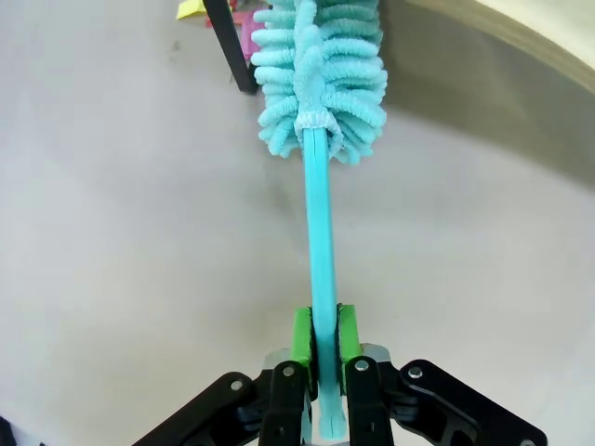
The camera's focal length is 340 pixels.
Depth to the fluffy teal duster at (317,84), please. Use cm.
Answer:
13.6 cm
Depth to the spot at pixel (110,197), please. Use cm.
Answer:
23.9 cm
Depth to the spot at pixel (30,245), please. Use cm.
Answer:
23.8 cm
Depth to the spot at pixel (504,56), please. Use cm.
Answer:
24.5 cm
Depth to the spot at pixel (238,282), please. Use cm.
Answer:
24.5 cm
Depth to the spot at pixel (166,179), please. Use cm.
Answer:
23.9 cm
